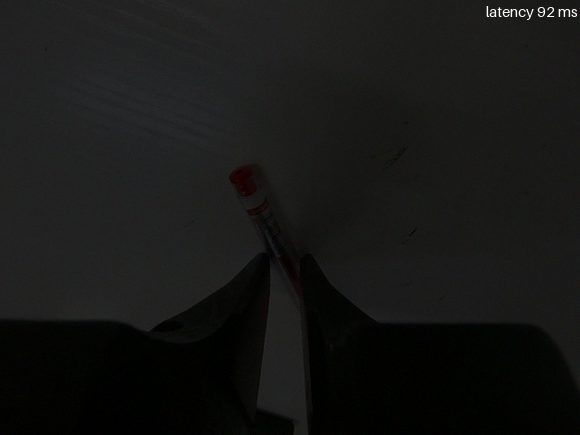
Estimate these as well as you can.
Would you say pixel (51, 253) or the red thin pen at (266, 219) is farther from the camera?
Pixel (51, 253).
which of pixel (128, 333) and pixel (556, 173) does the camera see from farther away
Pixel (556, 173).
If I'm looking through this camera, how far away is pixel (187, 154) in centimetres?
Roughly 12.1 cm.
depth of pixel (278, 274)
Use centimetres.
Roughly 15.8 cm.
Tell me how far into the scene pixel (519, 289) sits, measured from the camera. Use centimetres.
Roughly 15.3 cm.
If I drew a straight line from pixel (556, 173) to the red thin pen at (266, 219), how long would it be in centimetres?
Roughly 10.0 cm.
